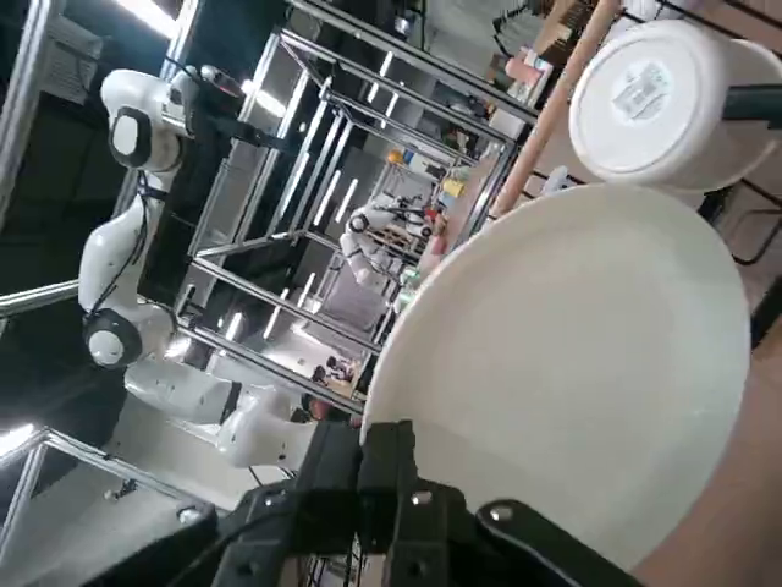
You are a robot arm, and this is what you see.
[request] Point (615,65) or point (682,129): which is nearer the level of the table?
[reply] It's point (682,129).
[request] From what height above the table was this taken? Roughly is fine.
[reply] It's 0.23 m up.
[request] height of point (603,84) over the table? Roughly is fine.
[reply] It's 0.16 m up.
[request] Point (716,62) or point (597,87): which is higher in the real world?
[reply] It's point (597,87).
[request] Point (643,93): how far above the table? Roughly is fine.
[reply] Its height is 0.14 m.
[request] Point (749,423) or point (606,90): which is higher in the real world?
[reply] It's point (606,90).
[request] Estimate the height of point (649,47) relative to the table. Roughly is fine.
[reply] It's 0.15 m up.
